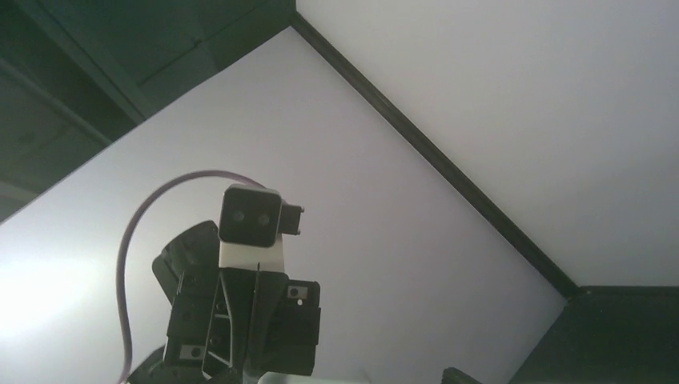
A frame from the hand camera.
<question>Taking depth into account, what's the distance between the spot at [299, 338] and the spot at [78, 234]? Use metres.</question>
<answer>0.695</answer>
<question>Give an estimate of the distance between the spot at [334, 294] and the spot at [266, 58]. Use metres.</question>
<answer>0.590</answer>
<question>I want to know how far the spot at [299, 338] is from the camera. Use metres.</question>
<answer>0.247</answer>
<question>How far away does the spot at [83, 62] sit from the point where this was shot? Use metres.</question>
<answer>1.667</answer>
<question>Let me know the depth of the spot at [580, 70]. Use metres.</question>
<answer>0.444</answer>
